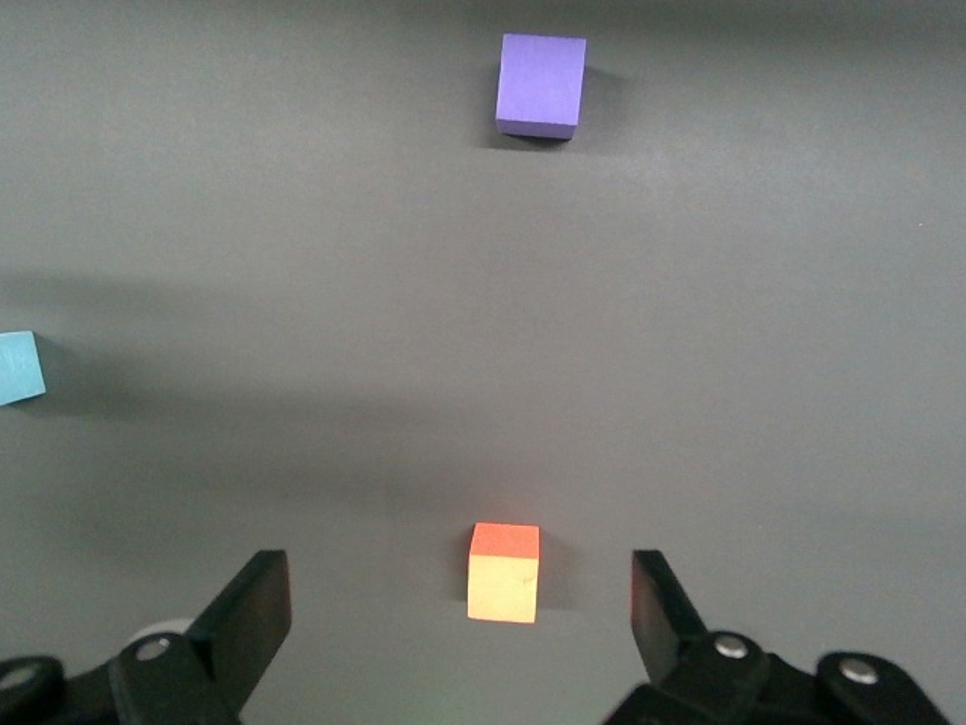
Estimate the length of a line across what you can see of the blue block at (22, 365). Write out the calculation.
Physical size ~ 6.4 cm
Edges: (22, 331), (22, 399)
Size in pixels = 399 - 331 = 68 px
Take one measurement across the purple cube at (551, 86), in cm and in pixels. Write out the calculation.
Physical size ~ 6.0 cm
Edges: (500, 82), (580, 89)
Size in pixels = sqrt((580 - 500)**2 + (89 - 82)**2) = 80 px
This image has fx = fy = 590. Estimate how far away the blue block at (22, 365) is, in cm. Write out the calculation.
Depth = focal length * physical size / size in pixels = 590 * 6.4 / 68 = 55.5 cm
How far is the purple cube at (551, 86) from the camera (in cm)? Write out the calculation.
Depth = focal length * physical size / size in pixels = 590 * 6.0 / 80 = 44.2 cm
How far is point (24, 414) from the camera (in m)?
0.573
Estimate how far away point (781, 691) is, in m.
0.099
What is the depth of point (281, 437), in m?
0.557
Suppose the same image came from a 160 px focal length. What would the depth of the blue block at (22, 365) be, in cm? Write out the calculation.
Depth = focal length * physical size / size in pixels = 160 * 6.4 / 68 = 15.1 cm
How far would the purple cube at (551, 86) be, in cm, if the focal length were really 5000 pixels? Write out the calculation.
Depth = focal length * physical size / size in pixels = 5000 * 6.0 / 80 = 375.0 cm
